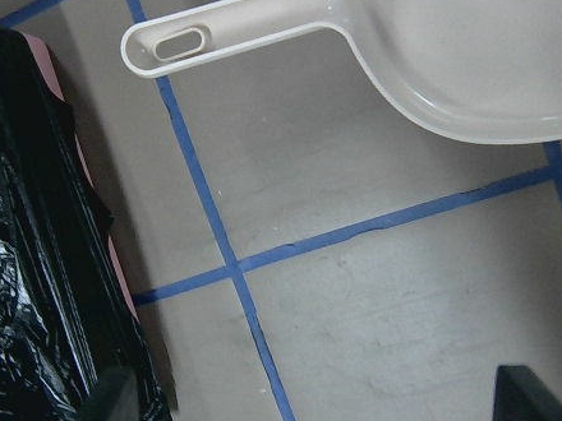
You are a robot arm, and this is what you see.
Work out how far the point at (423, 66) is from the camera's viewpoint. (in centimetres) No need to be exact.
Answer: 40 cm.
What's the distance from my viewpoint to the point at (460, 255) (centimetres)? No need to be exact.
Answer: 42 cm.
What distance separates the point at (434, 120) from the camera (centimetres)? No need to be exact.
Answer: 39 cm.
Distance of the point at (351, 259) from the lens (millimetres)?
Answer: 436 mm.
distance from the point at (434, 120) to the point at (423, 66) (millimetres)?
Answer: 37 mm.
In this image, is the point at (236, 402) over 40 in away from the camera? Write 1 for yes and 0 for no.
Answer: 0
